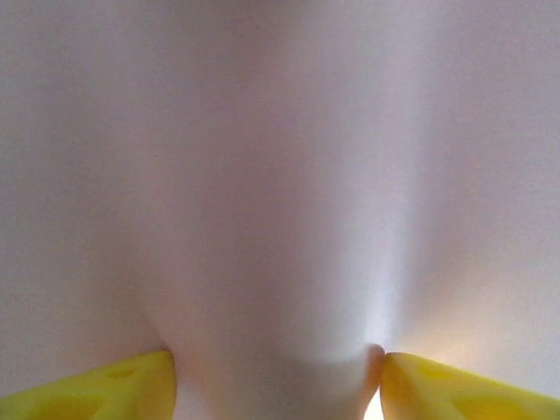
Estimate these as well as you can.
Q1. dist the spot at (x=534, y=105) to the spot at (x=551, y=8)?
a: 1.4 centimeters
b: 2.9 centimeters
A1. a: 1.4 centimeters

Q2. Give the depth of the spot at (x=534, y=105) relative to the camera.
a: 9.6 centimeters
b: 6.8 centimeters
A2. b: 6.8 centimeters

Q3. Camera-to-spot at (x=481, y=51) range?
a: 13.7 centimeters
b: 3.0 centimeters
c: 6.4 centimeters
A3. c: 6.4 centimeters

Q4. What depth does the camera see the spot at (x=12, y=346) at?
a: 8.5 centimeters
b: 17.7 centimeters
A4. a: 8.5 centimeters

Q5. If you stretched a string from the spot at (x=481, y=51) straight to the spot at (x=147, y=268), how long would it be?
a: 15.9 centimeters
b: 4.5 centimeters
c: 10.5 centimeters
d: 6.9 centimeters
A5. d: 6.9 centimeters

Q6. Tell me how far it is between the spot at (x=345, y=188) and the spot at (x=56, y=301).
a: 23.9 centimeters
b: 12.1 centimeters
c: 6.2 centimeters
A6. c: 6.2 centimeters

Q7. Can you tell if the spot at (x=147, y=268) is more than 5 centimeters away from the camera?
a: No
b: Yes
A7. b: Yes

